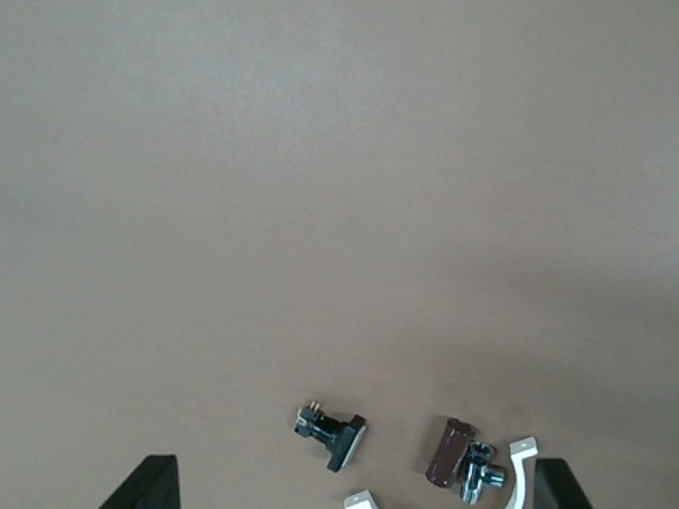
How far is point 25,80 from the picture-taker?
23.76 inches

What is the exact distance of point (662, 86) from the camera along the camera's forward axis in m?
0.515

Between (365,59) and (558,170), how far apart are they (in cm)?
20.4

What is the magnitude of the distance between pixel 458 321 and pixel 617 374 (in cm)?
16.2

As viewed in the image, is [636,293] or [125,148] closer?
[636,293]

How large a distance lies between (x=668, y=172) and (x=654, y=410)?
22.9 centimetres

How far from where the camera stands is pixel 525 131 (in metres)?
0.539

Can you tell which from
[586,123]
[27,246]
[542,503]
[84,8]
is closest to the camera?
[542,503]

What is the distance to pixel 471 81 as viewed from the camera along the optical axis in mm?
541

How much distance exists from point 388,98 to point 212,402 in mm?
348

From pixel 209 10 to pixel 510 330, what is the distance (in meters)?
0.410

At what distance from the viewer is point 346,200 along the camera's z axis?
1.883 ft

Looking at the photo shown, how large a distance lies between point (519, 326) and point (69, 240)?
0.450 metres

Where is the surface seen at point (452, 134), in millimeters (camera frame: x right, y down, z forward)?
(105, -110, 550)

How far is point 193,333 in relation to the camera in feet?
2.022

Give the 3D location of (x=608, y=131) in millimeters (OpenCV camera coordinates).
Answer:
(244, -112, 528)

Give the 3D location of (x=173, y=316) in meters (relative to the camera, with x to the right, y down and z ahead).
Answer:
(-0.164, 0.062, 0.617)

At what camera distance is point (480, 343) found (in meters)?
0.573

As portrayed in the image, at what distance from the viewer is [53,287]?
2.071ft

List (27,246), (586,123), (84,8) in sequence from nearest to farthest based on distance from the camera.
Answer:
(586,123), (84,8), (27,246)

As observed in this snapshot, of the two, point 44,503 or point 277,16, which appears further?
point 44,503

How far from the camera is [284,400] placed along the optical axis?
61.2cm

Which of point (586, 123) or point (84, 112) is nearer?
point (586, 123)
